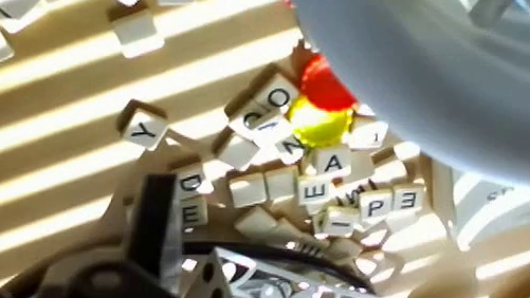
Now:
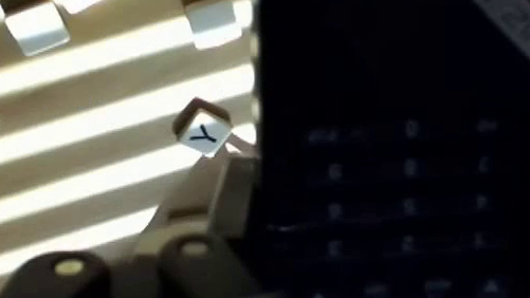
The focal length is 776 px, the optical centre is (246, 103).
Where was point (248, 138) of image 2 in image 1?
[184, 132]
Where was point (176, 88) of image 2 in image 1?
[113, 92]
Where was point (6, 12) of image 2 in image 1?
out of view
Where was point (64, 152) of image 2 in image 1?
[22, 151]
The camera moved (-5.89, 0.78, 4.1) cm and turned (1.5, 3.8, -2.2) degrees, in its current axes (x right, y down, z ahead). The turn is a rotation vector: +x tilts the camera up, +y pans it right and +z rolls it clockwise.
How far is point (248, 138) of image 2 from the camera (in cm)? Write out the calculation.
In image 1: (184, 132)
Lens distortion: small
With the camera's turn undone = (184, 132) rotated by (-1.5, -3.8, 2.2) degrees = (130, 149)
Disparity in x = 130 - 248 = -118 px
Pixels from centre = 130 - 246 = -116 px
Depth = (focal length * move right - pixels from centre * move ahead) / disparity = (776 * (-5.89) - (-116) * 4.1) / (-118) = (-4570.64 - (-475.6)) / (-118) = -4095.04 / (-118) = 34.7 cm
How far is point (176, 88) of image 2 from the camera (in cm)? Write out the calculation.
In image 1: (113, 92)
Lens distortion: small
With the camera's turn undone = (113, 92) rotated by (-1.5, -3.8, 2.2) degrees = (59, 106)
Disparity in x = 59 - 176 = -117 px
Pixels from centre = 59 - 246 = -187 px
Depth = (focal length * move right - pixels from centre * move ahead) / disparity = (776 * (-5.89) - (-187) * 4.1) / (-117) = (-4570.64 - (-766.7)) / (-117) = -3803.94 / (-117) = 32.5 cm
